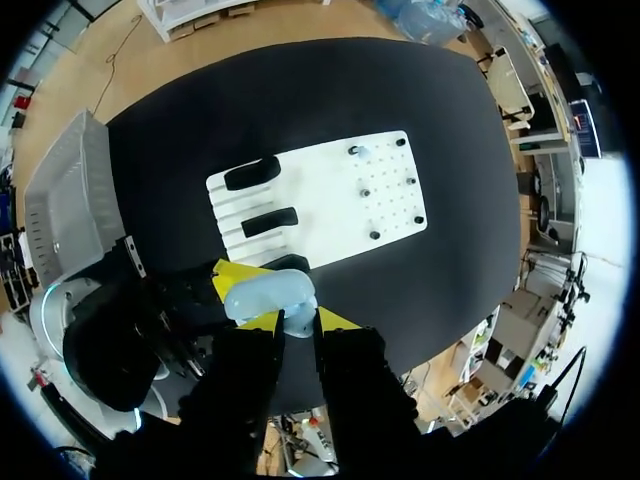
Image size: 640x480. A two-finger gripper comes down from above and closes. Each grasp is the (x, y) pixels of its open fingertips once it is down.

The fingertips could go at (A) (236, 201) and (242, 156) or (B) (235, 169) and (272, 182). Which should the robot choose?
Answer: A

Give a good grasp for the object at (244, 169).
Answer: [[248, 157], [259, 194]]

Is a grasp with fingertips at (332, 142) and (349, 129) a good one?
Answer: No

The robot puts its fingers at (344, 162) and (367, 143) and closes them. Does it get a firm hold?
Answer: Yes

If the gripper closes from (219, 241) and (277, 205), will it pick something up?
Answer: No

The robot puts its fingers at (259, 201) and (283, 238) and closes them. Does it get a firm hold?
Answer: Yes

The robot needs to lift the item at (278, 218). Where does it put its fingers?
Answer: [[265, 204], [274, 236]]

